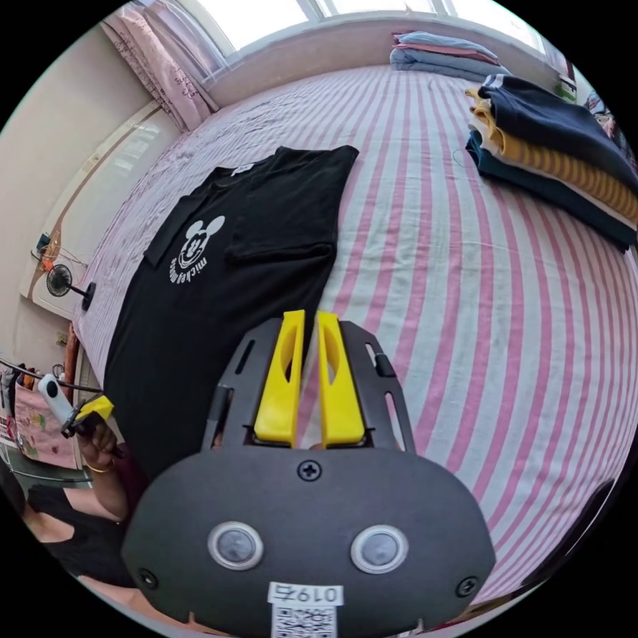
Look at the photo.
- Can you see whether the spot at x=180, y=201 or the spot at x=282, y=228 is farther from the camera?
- The spot at x=180, y=201.
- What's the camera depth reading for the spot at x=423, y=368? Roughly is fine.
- ~13 centimeters.
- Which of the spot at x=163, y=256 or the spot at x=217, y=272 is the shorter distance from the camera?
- The spot at x=217, y=272.
